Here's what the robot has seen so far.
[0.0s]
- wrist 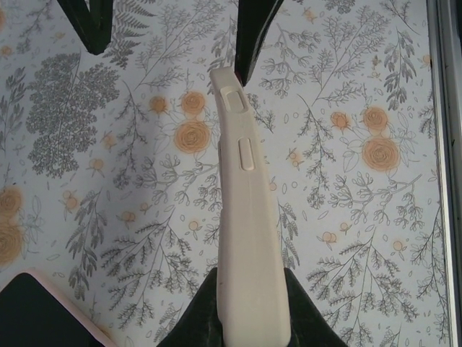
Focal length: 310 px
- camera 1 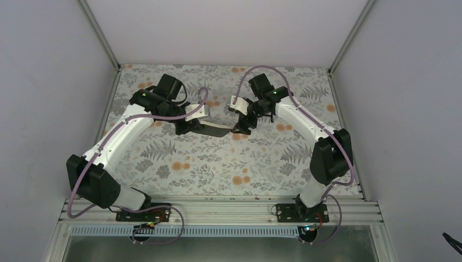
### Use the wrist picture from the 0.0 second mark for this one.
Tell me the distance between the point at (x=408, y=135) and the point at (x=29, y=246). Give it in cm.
41.1

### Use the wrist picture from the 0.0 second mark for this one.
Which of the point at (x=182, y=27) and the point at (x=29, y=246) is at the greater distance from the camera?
point at (x=182, y=27)

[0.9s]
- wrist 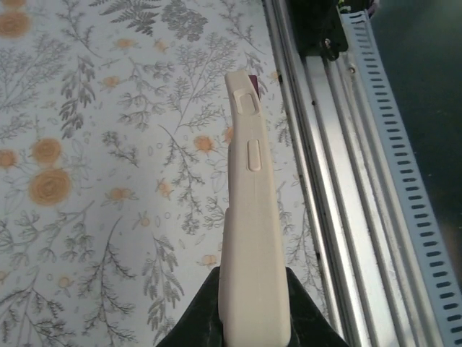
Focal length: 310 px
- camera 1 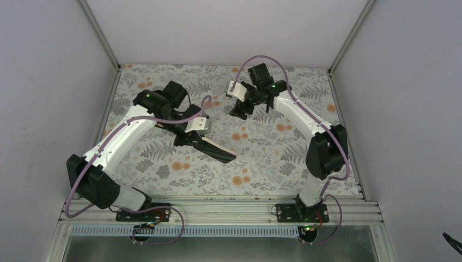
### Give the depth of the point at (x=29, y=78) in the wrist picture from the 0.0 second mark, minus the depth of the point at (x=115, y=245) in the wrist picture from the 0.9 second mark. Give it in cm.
6.4

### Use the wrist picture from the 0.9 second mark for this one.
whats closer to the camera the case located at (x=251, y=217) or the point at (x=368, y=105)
case located at (x=251, y=217)

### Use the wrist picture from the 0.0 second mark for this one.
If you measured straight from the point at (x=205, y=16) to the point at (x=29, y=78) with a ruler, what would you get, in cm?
22.0

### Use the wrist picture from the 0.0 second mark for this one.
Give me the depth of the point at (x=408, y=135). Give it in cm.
32.9

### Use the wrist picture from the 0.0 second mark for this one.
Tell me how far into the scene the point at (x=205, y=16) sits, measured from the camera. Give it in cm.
38.6

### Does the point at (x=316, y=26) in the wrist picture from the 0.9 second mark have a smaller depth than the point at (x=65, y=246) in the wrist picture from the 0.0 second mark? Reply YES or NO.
NO.

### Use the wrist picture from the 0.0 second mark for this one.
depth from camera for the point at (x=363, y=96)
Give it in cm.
34.4

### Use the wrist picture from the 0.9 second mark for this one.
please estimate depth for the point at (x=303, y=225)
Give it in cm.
33.8

